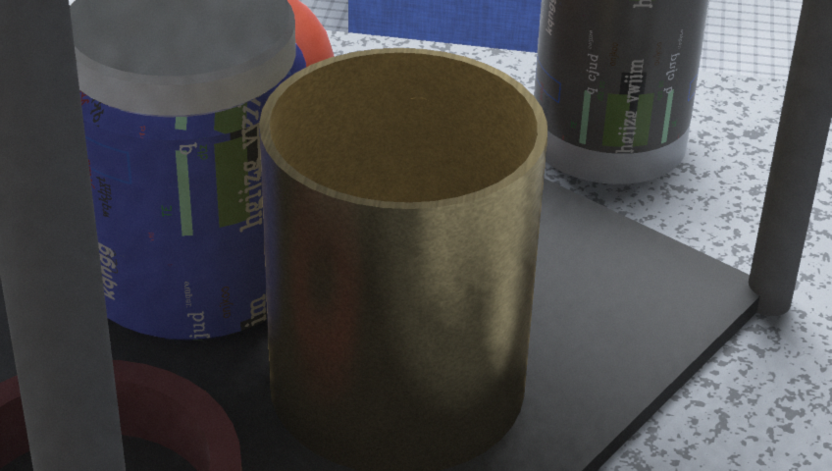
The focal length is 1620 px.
what is distance of the jar at x=181, y=155 to the camera
Round it. Reply in plain English. -> The jar at x=181, y=155 is at a depth of 0.51 metres.
The point at x=587, y=81 and the mug at x=400, y=281: which one is nearer to the camera? Reply in plain English. -> Of the point at x=587, y=81 and the mug at x=400, y=281, the one in front from the camera's view is the mug at x=400, y=281.
Distance from the jar at x=181, y=155 to the mug at x=400, y=281? Round it. Reply in plain English. -> The distance of the mug at x=400, y=281 from the jar at x=181, y=155 is about 0.09 metres.
Estimate the camera's range to the point at x=548, y=115. Round it. Reply in plain English. -> The point at x=548, y=115 lies at roughly 0.65 metres from the camera.
